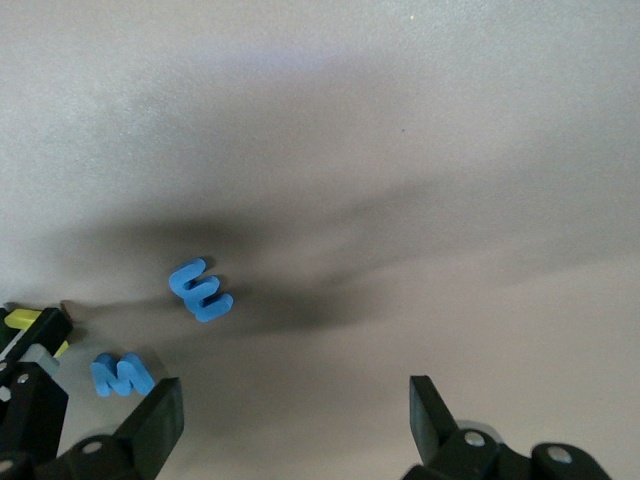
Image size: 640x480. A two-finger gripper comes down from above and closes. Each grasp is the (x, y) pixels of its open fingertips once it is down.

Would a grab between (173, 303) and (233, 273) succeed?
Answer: Yes

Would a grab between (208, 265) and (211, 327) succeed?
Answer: No

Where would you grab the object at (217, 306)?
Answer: [[173, 303], [233, 272]]

